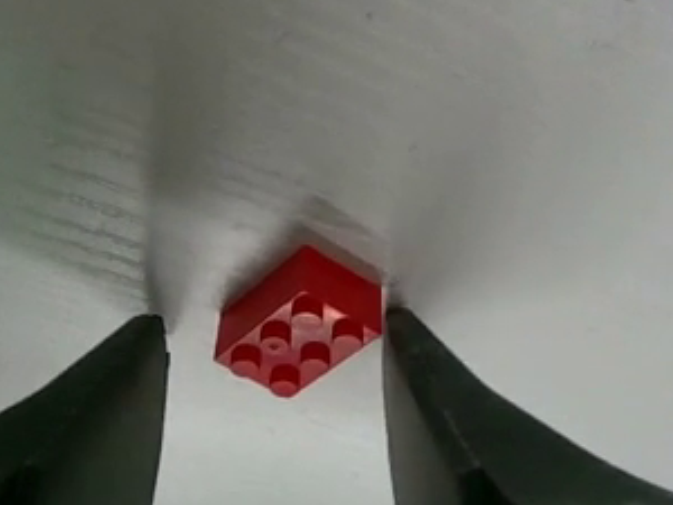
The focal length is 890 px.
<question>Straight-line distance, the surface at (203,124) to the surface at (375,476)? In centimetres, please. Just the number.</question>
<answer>9.6</answer>
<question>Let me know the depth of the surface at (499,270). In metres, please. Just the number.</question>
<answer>0.140</answer>
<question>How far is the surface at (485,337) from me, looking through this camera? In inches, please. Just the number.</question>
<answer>6.0</answer>
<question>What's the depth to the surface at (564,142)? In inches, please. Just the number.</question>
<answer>4.8</answer>
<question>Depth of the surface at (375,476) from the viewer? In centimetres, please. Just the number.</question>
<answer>18.7</answer>
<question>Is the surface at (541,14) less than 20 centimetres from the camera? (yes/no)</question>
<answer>yes</answer>
